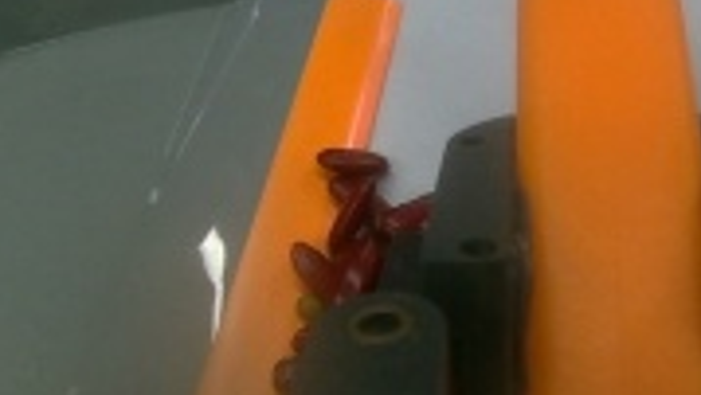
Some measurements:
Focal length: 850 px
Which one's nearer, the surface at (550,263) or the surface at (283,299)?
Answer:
The surface at (550,263)
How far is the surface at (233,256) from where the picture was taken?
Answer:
About 7.0 inches
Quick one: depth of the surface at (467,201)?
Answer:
About 3.5 inches
